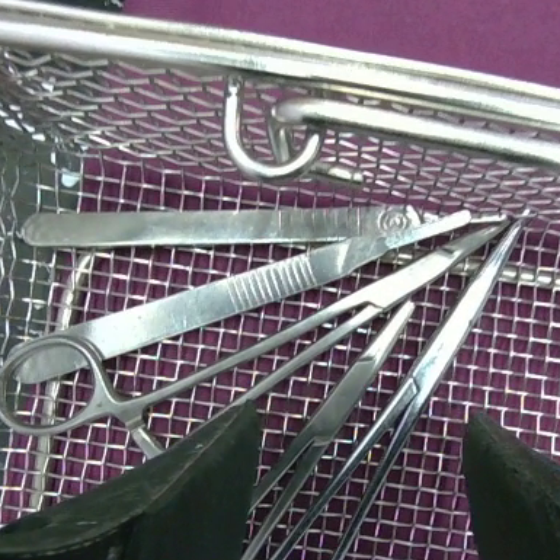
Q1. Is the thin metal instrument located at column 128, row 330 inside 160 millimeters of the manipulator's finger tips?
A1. Yes

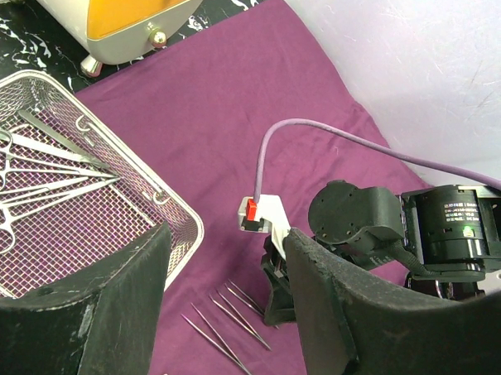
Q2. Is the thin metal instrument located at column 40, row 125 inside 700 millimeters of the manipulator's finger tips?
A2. Yes

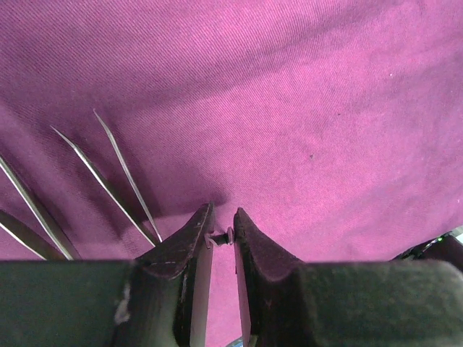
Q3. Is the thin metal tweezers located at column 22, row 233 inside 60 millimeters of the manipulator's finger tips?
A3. No

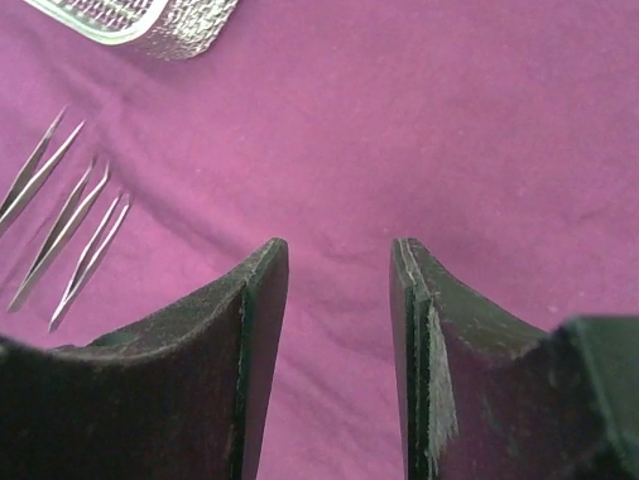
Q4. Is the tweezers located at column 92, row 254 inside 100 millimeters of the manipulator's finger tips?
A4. No

